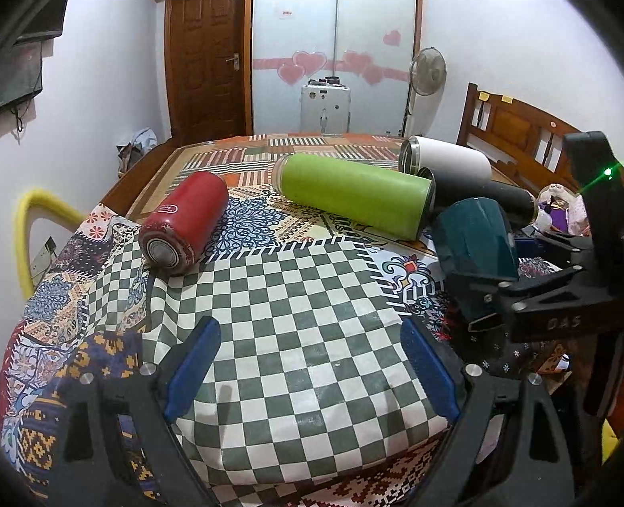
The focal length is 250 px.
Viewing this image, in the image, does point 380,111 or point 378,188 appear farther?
point 380,111

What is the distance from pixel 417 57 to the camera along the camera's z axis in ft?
4.022

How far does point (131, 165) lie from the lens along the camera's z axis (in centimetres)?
133.4

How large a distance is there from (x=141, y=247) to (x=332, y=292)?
0.168 m

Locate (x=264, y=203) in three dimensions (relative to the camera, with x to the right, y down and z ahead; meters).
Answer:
(-0.060, -0.063, 0.302)

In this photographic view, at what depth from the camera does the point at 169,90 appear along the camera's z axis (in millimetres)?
1852

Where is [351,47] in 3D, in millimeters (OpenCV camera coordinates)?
(343, -1768, 1534)

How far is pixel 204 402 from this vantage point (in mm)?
116

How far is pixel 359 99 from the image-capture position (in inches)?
73.71

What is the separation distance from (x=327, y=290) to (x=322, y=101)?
175.2 cm

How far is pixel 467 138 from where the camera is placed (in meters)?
1.392

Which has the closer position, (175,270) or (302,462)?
(302,462)

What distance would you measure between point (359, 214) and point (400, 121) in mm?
2359

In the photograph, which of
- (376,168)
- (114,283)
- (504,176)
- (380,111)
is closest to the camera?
(114,283)

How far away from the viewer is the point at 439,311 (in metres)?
0.172

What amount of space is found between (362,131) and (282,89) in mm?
840

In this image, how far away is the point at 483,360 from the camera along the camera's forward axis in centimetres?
13.4

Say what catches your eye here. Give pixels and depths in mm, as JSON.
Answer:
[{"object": "cup", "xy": [476, 238], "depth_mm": 147}]
